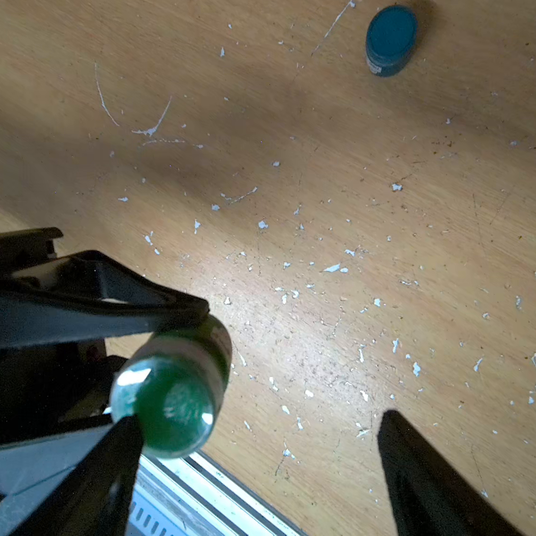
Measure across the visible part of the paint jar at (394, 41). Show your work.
Real size ≈ 3.2 cm
Opposite edges: (366, 34), (413, 46)
Size in the image = sqrt((413 - 366)^2 + (46 - 34)^2) = 49 px
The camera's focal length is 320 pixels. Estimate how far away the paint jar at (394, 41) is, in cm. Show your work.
Distance from the camera = focal length * real size / size in the image = 320 * 3.2 / 49 = 20.9 cm
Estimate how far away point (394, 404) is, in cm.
27.8
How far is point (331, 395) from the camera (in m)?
0.294
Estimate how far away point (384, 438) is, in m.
0.093
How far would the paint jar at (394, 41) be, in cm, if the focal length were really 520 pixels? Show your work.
Distance from the camera = focal length * real size / size in the image = 520 * 3.2 / 49 = 34.0 cm
